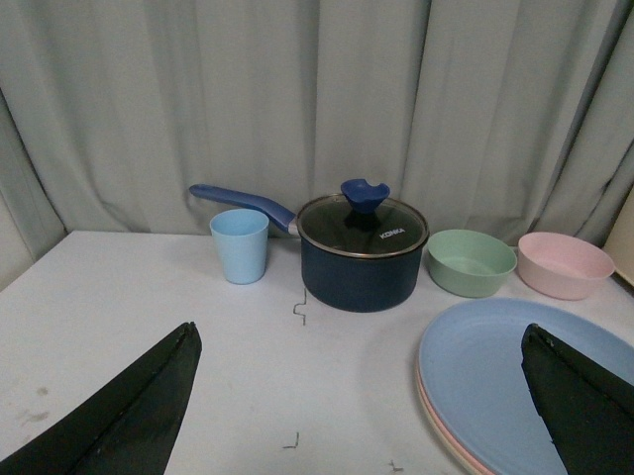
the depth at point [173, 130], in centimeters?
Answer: 52.8 centimeters
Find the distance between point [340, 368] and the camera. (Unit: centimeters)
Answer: 41.8 centimeters
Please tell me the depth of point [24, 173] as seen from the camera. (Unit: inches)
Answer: 21.8 inches
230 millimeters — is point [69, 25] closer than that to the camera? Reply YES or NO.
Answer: NO
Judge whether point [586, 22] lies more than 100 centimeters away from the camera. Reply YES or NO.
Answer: NO
